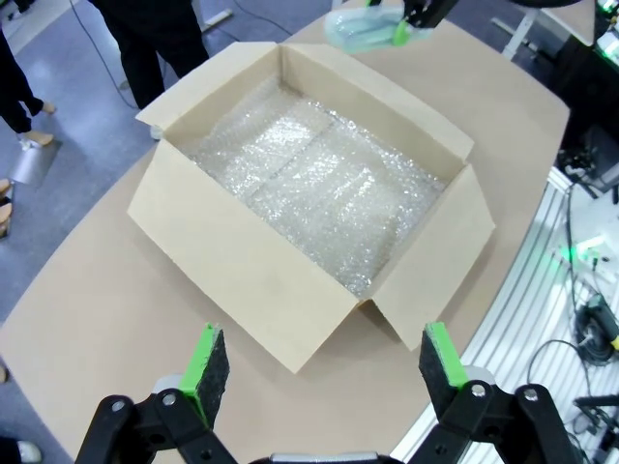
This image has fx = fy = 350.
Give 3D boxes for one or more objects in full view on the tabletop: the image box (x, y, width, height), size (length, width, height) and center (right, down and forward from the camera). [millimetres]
- open cardboard box: [129, 43, 365, 330], [529, 445, 109], [1, -91, 492] mm

